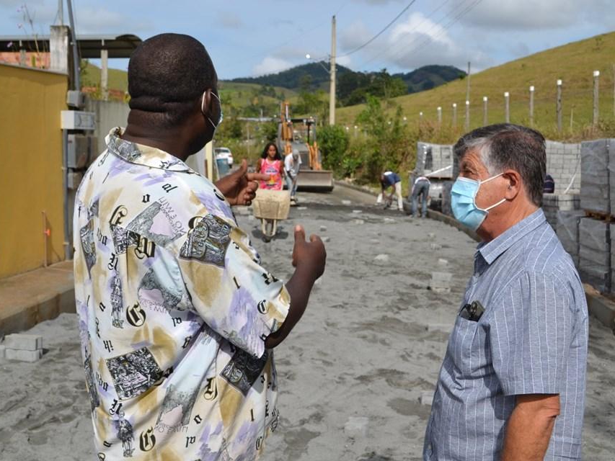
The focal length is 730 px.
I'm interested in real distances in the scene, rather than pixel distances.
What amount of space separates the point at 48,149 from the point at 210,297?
322 inches

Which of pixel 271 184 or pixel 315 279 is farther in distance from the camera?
pixel 271 184

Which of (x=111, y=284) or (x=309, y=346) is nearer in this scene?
(x=111, y=284)

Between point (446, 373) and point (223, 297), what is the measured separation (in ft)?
2.73

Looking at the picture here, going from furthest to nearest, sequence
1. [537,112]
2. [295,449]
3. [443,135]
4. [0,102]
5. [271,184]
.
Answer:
[537,112] → [443,135] → [271,184] → [0,102] → [295,449]

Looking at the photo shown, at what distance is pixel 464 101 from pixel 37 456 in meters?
54.7

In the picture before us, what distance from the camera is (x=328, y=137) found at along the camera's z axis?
1342 inches

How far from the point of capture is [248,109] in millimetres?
74322

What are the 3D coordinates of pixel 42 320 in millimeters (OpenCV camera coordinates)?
(-2643, 894, 7343)

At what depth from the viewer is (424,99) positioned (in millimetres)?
64637

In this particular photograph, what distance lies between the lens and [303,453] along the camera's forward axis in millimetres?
4395

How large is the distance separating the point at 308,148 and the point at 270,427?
25.1m

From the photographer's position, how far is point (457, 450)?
2165 mm

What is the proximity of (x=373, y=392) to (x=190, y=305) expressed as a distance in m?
3.94

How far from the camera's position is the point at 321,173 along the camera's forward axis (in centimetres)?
2629

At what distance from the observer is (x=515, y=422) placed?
77.3 inches

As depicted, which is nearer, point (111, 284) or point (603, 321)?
point (111, 284)

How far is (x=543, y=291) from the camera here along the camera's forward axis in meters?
1.96

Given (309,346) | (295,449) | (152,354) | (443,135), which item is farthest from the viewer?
(443,135)

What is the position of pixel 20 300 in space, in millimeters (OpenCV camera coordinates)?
(-2871, 703, 7377)

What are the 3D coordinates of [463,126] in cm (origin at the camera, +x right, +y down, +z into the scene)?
(632, -423, 2971)

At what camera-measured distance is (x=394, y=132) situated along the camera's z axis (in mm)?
30586

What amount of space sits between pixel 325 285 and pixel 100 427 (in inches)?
304
